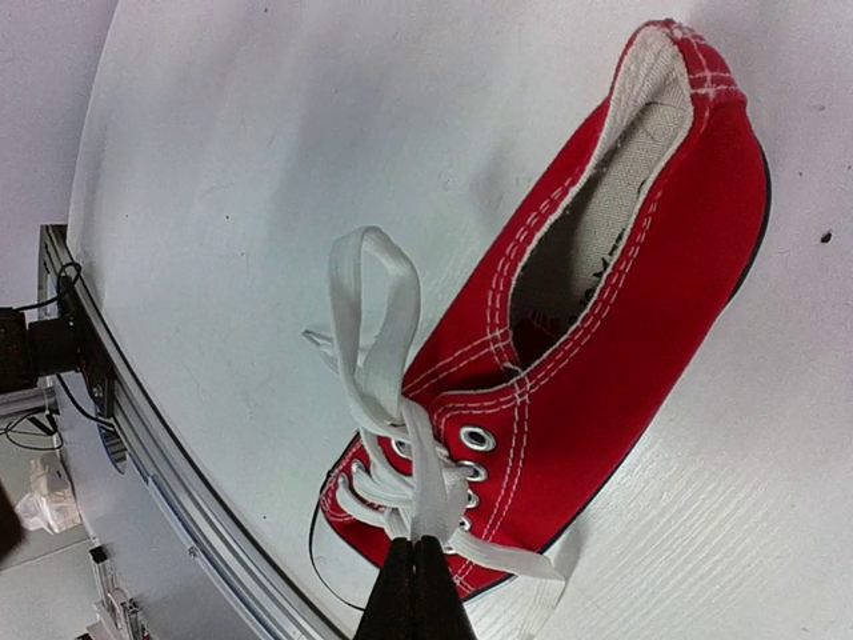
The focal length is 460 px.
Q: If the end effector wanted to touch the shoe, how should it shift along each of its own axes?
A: Travel 1.1 inches right, 1.2 inches up and 1.1 inches forward.
